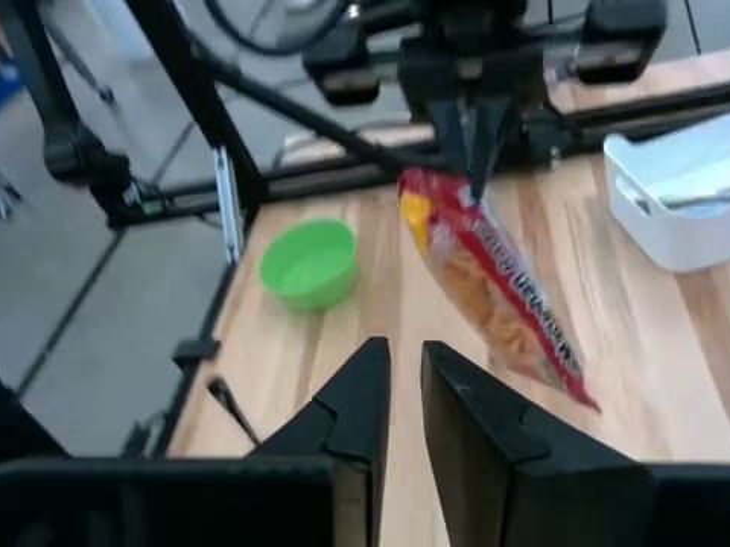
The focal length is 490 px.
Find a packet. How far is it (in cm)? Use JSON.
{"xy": [473, 259], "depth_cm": 24.0}
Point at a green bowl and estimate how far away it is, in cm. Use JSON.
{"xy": [307, 268], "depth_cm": 60.9}
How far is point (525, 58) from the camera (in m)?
0.238
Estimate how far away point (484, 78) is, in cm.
24.9
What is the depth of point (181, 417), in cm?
52.3
